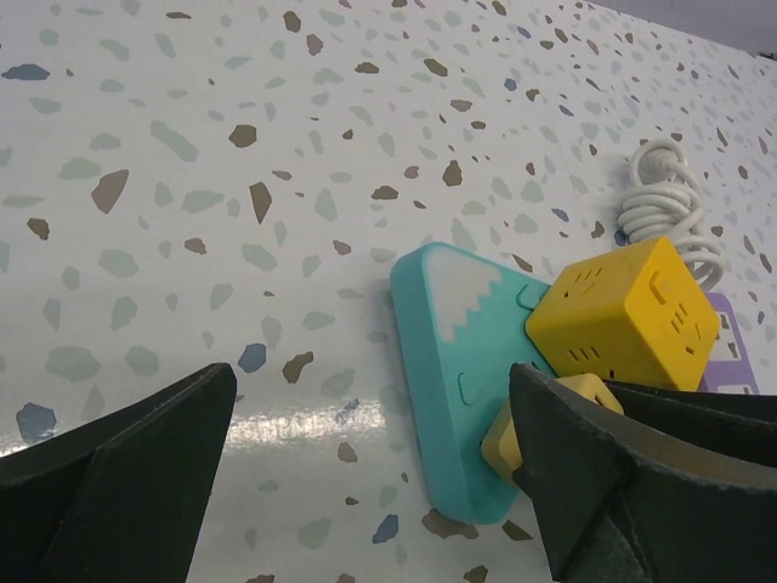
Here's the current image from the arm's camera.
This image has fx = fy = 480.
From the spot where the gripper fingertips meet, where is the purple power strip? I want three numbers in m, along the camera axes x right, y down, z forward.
(0.219, 0.025, 0.150)

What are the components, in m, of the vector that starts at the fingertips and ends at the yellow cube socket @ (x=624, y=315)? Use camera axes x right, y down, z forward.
(0.105, -0.016, 0.051)

